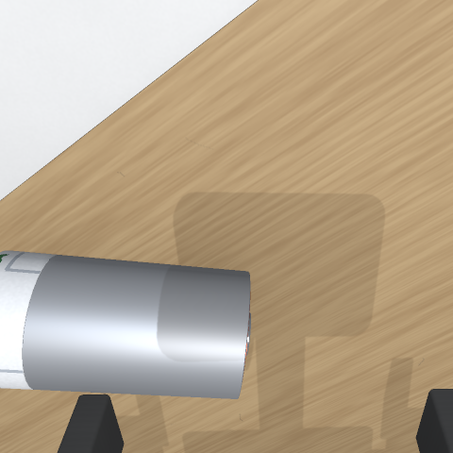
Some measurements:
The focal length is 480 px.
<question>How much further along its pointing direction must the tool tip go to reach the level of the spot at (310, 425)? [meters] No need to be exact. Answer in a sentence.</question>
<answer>Counting only the direction the gripper points, the spot at (310, 425) is ahead of the jaw tips by 0.03 m.</answer>
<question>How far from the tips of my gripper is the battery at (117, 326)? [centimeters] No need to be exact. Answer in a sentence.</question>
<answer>From the end effector fingertips to the battery at (117, 326) it is 5 cm.</answer>
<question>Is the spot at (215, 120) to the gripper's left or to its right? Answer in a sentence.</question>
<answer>To bring the tool in line with the spot at (215, 120), nudge it left.</answer>
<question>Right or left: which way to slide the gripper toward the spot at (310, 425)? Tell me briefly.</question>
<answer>The spot at (310, 425) is positioned to the gripper's right.</answer>
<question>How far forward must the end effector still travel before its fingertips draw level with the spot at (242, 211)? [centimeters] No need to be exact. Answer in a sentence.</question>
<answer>In the pointing direction, the distance still to close between the jaws and the spot at (242, 211) is 3 cm.</answer>
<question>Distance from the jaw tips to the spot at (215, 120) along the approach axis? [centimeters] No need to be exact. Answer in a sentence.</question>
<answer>Depth-wise, along the approach, the spot at (215, 120) lies in front of the fingers by 3 cm.</answer>
